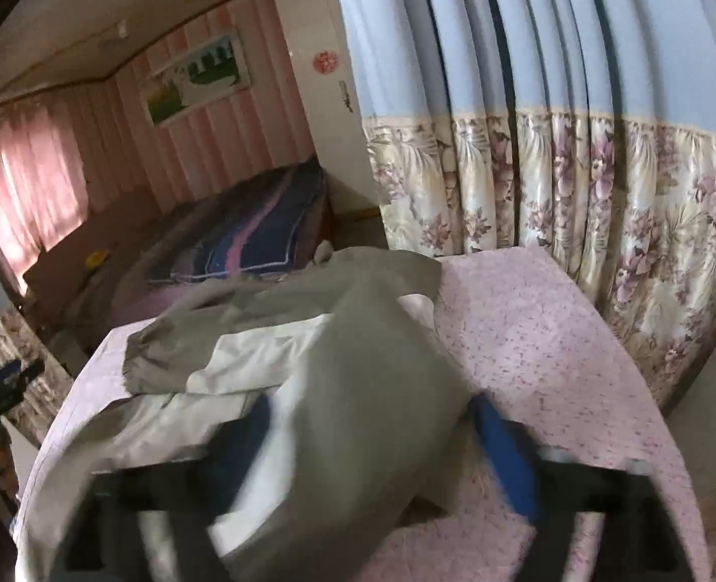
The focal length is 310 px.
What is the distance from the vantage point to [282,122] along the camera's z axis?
8.915 feet

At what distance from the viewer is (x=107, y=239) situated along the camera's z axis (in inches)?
91.91

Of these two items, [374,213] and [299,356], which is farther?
[374,213]

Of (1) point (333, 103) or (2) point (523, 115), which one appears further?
(1) point (333, 103)

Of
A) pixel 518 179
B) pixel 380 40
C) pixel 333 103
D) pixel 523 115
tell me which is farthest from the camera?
pixel 333 103

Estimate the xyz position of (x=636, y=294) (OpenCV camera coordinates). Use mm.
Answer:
(553, -2, 435)

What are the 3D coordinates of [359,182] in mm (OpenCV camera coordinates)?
(9, -908, 2512)

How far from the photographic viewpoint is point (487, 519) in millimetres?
183

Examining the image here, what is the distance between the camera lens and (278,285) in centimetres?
45.3

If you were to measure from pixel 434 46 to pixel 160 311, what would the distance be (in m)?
1.756

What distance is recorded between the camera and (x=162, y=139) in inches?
105.90

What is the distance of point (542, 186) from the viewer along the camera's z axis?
1.386 feet

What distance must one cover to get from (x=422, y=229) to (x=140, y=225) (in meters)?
3.506

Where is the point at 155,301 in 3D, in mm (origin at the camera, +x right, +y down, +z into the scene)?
(-1122, 44, 1469)

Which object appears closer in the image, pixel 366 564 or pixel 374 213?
pixel 366 564

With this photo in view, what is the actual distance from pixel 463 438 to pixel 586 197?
1.517ft

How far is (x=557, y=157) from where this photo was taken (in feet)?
1.278

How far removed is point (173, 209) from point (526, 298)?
3.781 meters

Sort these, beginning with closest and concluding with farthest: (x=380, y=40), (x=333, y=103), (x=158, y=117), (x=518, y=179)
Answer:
(x=380, y=40) → (x=518, y=179) → (x=333, y=103) → (x=158, y=117)

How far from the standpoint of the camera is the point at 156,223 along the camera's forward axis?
8.933 feet

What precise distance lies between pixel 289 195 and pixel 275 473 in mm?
1837

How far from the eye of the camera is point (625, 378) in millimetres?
235

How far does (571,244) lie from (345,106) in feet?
7.265
